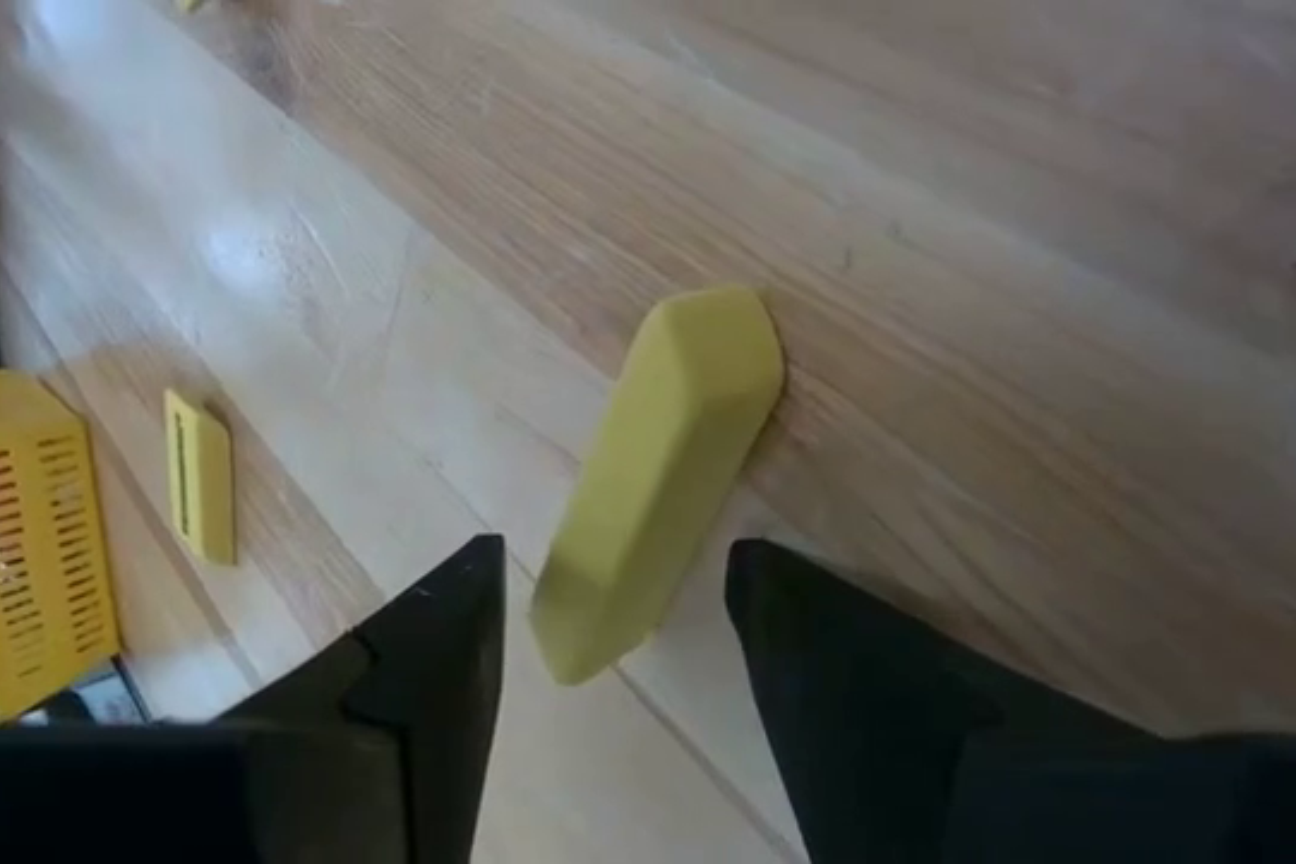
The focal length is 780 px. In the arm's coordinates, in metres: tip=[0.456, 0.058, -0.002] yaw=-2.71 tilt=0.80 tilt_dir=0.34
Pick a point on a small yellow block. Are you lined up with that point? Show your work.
Small yellow block: at (658, 481)
Spot straight below the gripper: (625, 567)
Gap right in the picture: about 0.005 m
Gap up in the picture: about 0.014 m
Picture right, in the arm's axes = (cos(yaw), sin(yaw)) = (cos(-2.71), sin(-2.71)) = (-0.908, -0.418)
Picture up, in the arm's axes = (-sin(yaw), cos(yaw)) = (0.418, -0.908)
Move = gap right * picture right + gap up * picture up = 0.005 * (-0.908, -0.418) + 0.014 * (0.418, -0.908) = (0.001, -0.015) m
New position = tip + move = (0.456, 0.058) + (0.001, -0.015) = (0.457, 0.043) m
Length of the move = sqrt(0.001^2 + (-0.015)^2) = 0.015 m
Lined up (within 0.02 m)? 0.015 < 0.02, so yes
